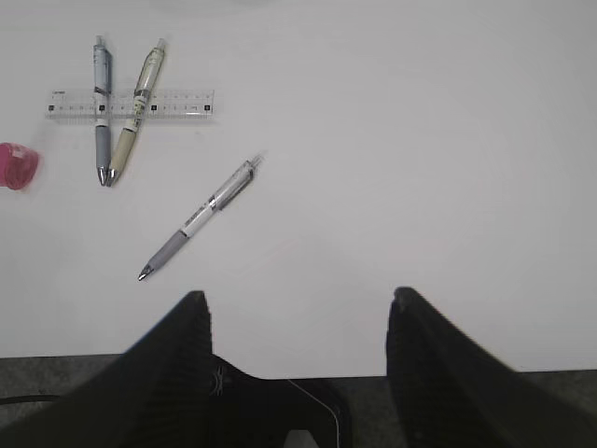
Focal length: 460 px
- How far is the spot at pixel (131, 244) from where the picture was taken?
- 40.9 centimeters.
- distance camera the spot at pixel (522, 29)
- 40.7 centimeters.
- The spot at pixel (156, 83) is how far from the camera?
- 43.6 centimeters.
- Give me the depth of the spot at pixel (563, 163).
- 38.2 centimeters.
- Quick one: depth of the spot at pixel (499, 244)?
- 37.6 centimeters.
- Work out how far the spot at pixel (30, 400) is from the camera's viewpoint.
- 42.0 centimeters.
